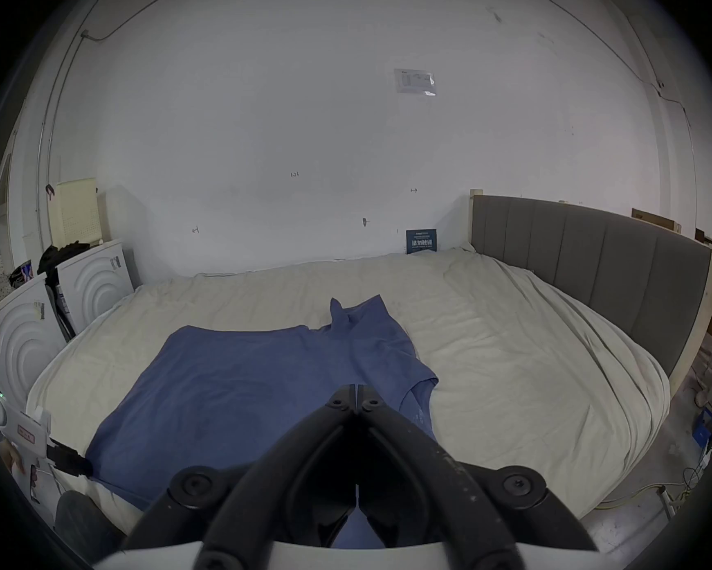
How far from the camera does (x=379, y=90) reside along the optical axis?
93.2 cm

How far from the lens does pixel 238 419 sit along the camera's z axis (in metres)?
0.316

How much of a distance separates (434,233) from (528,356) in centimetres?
95.2

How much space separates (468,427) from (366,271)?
73.4 cm

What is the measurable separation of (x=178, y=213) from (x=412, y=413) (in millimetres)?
1505

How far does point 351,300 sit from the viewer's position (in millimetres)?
693

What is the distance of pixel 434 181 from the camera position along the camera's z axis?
1.126 meters

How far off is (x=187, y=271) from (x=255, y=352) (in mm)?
1116

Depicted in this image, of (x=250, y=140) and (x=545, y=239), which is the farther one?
(x=250, y=140)

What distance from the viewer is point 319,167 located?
107.2 centimetres

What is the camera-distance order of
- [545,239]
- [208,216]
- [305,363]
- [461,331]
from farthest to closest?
[208,216] → [545,239] → [461,331] → [305,363]

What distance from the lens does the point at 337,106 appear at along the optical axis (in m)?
0.957

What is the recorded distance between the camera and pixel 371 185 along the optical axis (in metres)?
1.123

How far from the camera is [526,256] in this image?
0.699m

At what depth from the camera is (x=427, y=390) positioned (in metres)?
0.356

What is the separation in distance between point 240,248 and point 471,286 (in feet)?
3.765

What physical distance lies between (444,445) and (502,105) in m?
1.679

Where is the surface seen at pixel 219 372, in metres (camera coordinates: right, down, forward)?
(-0.291, 0.185, 0.418)

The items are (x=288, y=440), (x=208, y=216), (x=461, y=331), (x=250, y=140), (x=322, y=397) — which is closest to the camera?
(x=288, y=440)

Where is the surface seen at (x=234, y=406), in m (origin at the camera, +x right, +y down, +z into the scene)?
(-0.218, 0.214, 0.340)

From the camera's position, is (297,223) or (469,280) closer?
(469,280)

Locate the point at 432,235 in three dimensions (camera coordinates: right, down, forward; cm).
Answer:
(42.3, -27.9, 123.0)

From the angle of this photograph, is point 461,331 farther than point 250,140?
No
